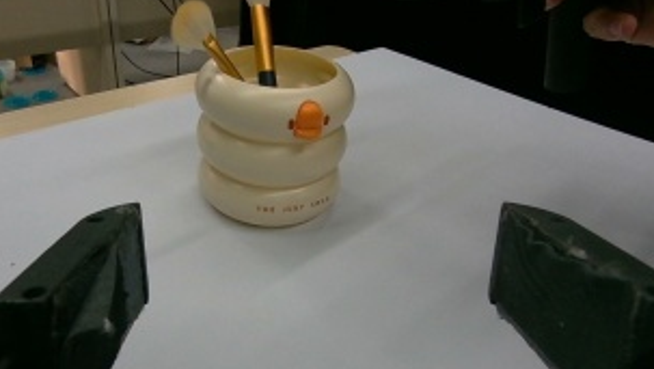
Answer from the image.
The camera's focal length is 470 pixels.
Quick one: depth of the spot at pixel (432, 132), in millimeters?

Maybe 487 millimeters.

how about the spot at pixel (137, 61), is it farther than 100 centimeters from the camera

yes

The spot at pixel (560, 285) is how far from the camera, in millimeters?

Estimated at 84 millimeters.

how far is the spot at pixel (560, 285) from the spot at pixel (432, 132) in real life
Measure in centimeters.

41.4 centimeters

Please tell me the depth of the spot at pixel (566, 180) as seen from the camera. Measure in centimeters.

43.7 centimeters, roughly.

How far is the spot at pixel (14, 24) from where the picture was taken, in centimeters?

Looks like 139.4 centimeters.

